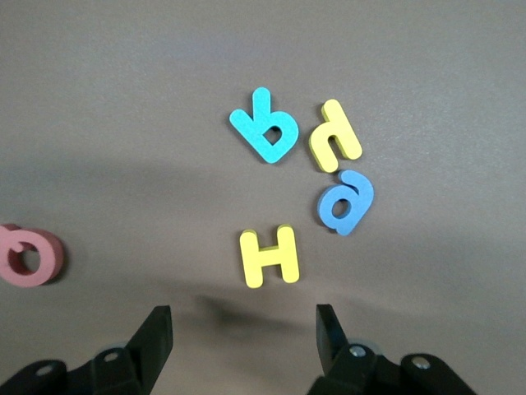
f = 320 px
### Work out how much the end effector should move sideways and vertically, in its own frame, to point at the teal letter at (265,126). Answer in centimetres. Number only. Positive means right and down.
(+1.1, -9.6)

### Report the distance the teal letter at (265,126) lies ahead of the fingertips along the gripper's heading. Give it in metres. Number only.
0.012

